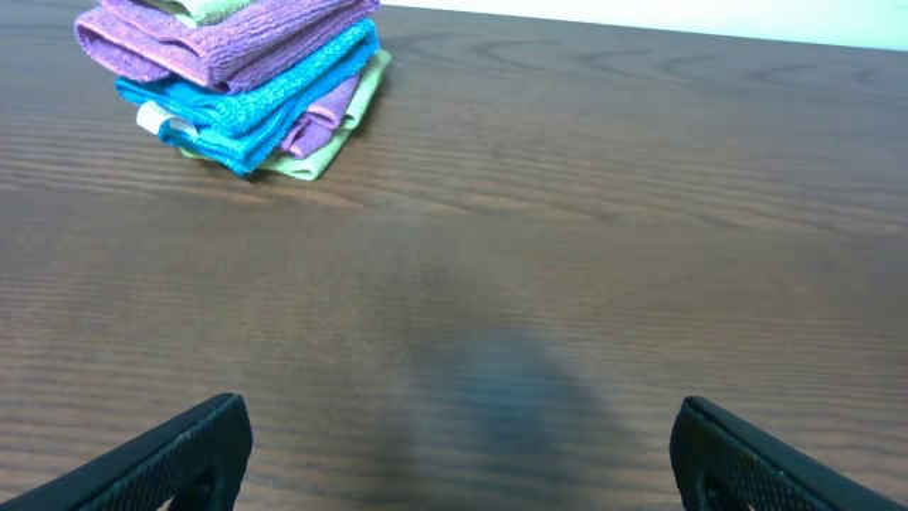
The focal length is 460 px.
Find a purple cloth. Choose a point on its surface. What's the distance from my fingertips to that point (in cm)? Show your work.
Where the fingertips would meet: at (452, 419), depth ≈ 9.5 cm
Purple cloth: at (309, 134), depth ≈ 31.6 cm
Forward = object depth - fingertip depth = 31.6 - 9.5 = 22.1 cm
Right of the fingertips ≈ -10.0 cm
Down from the fingertips ≈ -11.8 cm
Total distance = sqrt(forward^2 + right^2 + down^2) = sqrt(22.1^2 + (-10.0)^2 + (-11.8)^2) = 27.0 cm
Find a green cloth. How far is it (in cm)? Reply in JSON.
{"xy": [304, 169], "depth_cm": 31.9}
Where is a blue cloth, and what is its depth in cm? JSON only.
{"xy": [241, 121], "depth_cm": 27.0}
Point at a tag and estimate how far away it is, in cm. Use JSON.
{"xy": [152, 115], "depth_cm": 25.5}
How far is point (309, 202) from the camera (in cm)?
30.7
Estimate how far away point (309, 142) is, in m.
0.32
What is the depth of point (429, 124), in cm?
37.8
